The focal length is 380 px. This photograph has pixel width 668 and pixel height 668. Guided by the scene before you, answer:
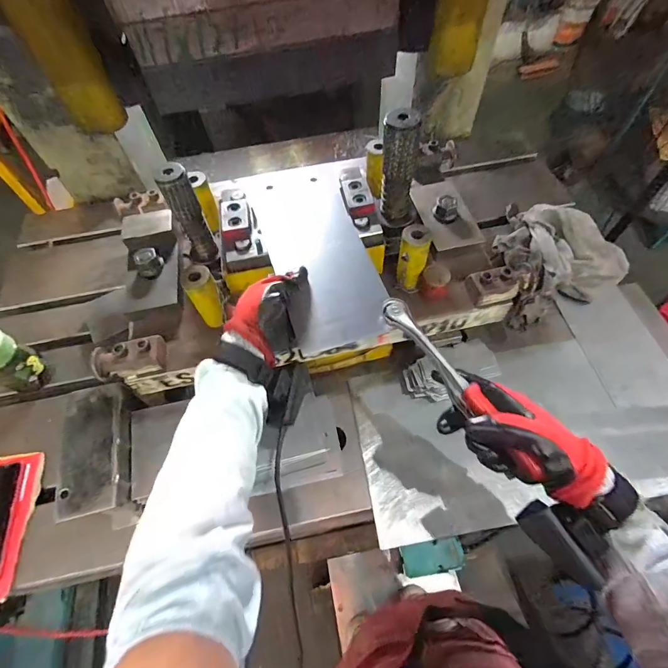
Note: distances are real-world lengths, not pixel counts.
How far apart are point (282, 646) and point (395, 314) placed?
111.5 cm

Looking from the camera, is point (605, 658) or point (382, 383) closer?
point (605, 658)

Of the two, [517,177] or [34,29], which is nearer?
[34,29]

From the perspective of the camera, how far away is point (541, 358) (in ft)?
2.203

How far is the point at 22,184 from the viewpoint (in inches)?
40.05

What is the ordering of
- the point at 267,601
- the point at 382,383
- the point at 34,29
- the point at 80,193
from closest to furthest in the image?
the point at 34,29 → the point at 382,383 → the point at 80,193 → the point at 267,601

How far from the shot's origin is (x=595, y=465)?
31.9 centimetres

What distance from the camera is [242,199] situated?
564mm

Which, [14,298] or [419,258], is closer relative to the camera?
[419,258]

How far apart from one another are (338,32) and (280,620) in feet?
4.362

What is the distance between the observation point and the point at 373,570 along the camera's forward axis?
3.954 ft

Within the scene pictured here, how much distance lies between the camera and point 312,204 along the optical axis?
1.838ft

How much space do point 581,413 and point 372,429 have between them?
1.143ft

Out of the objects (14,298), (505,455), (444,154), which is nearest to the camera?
(505,455)

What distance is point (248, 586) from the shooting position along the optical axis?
0.934 ft

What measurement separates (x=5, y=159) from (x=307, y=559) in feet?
4.639

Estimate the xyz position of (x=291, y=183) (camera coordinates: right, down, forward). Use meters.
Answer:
(-0.067, -0.239, 0.597)

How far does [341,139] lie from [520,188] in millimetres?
665

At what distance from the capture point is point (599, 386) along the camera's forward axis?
629 mm

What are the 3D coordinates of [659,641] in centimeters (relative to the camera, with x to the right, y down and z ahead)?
(25.4, 24.0, 29.4)

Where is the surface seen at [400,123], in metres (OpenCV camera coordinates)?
(0.083, -0.263, 0.471)

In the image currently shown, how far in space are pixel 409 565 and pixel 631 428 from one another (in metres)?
0.783

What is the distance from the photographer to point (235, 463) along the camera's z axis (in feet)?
1.038
